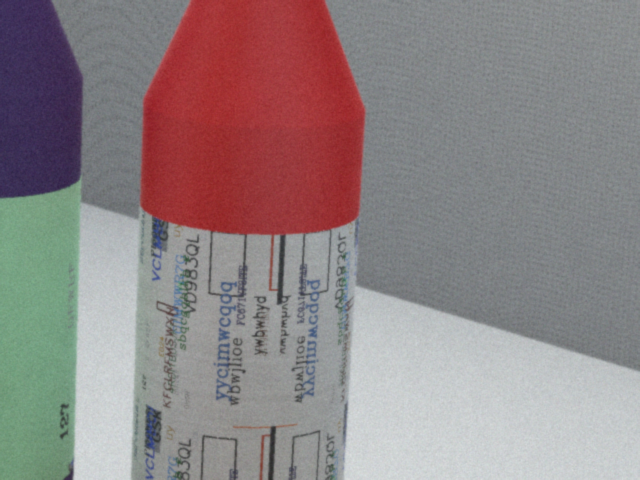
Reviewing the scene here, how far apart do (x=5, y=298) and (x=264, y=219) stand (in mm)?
103

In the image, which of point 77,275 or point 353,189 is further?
point 77,275

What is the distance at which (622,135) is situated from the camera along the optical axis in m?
3.362

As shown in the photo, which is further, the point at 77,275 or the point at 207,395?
the point at 77,275

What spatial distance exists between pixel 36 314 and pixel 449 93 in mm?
2898

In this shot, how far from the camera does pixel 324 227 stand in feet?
2.265

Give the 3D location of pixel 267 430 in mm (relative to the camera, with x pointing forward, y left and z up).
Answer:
(700, 18, -64)

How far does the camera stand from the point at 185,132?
26.72 inches

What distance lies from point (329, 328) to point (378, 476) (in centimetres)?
221.1

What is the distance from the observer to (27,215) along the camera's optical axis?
28.18 inches

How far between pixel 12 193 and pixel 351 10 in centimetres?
303.9

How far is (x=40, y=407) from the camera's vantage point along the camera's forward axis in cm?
73.9

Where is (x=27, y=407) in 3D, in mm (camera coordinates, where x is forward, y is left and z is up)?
(735, 104, -59)

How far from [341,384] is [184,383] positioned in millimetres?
57

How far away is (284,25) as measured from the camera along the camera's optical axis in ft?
2.225

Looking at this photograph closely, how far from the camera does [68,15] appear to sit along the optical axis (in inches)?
167.22

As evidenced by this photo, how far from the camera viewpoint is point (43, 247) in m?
0.724

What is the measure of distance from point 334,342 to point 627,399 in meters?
2.618

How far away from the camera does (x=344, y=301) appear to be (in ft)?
2.325

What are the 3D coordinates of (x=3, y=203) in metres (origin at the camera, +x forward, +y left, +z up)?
(0.710, 0.108, 0.013)
